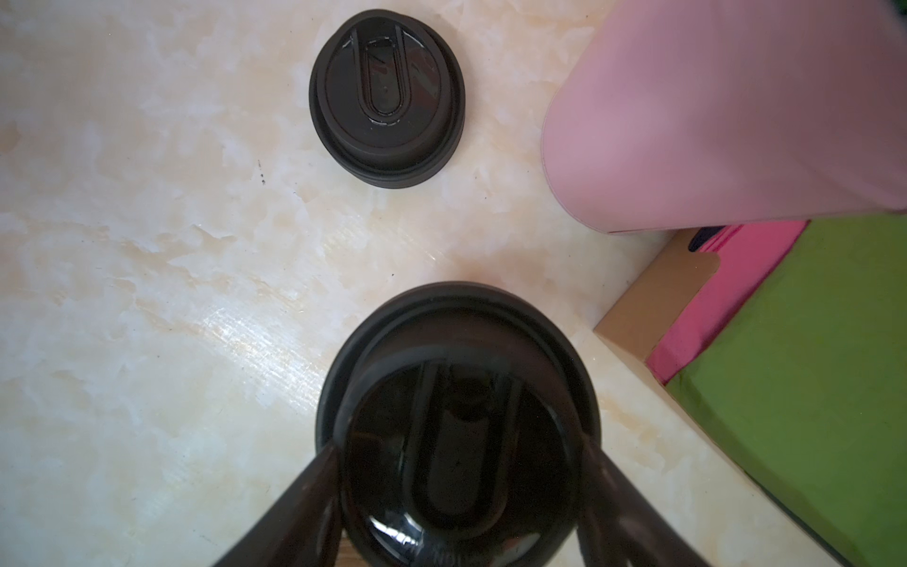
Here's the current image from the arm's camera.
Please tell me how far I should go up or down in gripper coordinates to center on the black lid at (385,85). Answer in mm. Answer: 96 up
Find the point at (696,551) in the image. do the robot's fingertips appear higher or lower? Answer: higher
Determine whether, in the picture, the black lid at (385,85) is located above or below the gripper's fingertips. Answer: above
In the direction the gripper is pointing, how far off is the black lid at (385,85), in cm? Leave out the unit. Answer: 13.0
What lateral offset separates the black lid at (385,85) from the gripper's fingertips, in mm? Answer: 39 left
